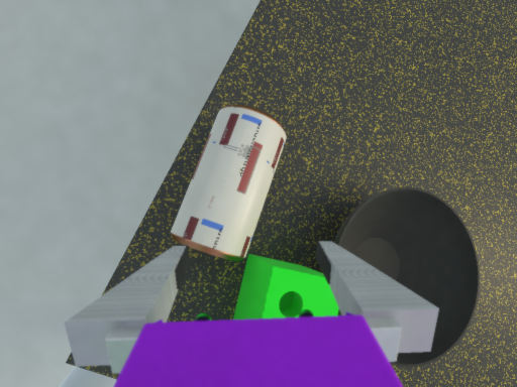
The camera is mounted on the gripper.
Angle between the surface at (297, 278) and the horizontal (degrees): 0
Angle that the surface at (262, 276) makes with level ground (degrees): 90
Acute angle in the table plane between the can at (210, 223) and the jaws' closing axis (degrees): 69
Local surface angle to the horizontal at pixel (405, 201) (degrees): 53
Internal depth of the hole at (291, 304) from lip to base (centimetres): 1.8
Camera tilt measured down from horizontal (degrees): 74
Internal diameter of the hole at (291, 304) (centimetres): 1.9
